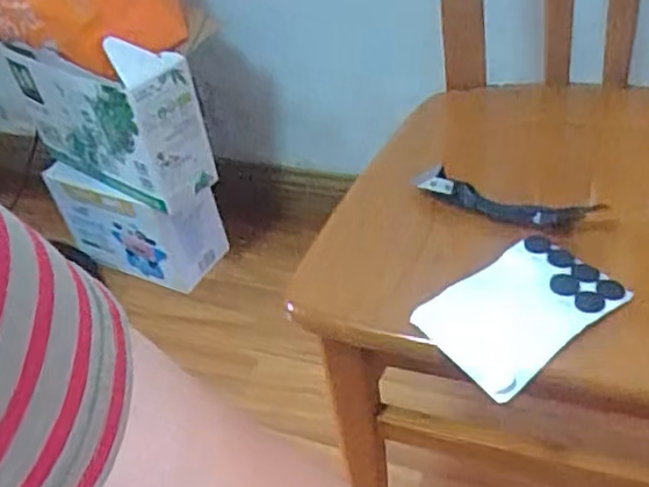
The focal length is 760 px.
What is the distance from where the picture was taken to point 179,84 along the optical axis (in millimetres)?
1144

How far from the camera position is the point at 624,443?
2.118 ft

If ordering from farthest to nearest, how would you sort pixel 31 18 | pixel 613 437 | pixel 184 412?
pixel 31 18, pixel 613 437, pixel 184 412

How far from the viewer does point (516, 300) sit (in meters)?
0.591

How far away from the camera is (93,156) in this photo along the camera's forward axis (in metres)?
1.249

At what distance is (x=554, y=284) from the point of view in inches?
23.17

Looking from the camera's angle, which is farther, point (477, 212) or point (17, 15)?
point (17, 15)

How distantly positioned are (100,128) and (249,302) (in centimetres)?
37.4

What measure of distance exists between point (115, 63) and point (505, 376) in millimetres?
750

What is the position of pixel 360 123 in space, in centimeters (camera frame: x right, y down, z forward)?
(6.1, -20.2, 128.2)

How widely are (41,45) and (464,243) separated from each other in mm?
726

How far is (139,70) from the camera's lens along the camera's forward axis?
1.067 metres

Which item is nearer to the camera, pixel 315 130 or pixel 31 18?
pixel 31 18

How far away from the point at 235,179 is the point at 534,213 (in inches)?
36.25

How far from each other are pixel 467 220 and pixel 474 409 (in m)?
0.173

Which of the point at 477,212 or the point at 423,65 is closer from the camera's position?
the point at 477,212

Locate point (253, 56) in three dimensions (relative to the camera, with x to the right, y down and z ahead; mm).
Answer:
(-141, -372, 1511)

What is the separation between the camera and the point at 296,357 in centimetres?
119.7

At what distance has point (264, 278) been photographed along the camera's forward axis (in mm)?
1327

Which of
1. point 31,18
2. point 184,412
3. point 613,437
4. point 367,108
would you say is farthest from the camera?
point 367,108

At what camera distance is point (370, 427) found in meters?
0.744

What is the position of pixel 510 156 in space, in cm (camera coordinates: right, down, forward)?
(20.3, -9.5, 82.9)

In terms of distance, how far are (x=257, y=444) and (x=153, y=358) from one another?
2.51 inches
